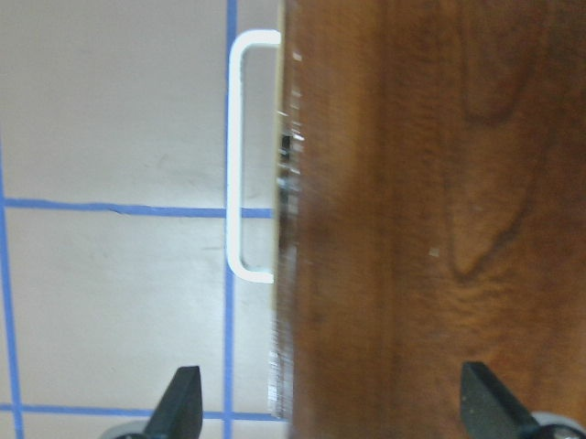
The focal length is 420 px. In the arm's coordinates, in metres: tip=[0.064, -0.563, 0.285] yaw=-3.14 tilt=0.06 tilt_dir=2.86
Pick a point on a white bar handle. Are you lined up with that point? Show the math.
White bar handle: pixel (233, 212)
Spot straight below the gripper: (308, 297)
Offset right in the picture ~ -0.062 m
Offset up in the picture ~ 0.031 m
Picture right, in the arm's axes = (cos(yaw), sin(yaw)) = (cos(-3.14), sin(-3.14)) = (-1.000, -0.002)
Picture up, in the arm's axes = (-sin(yaw), cos(yaw)) = (0.002, -1.000)
Move = offset right * picture right + offset up * picture up = -0.062 * (-1.000, -0.002) + 0.031 * (0.002, -1.000) = (0.062, -0.031) m
New position = tip + move = (0.064, -0.563) + (0.062, -0.031) = (0.126, -0.594) m
Length of the move = sqrt(0.062**2 + (-0.031)**2) = 0.069 m
Lined up (within 0.02 m)? 0.069 >= 0.02, so no
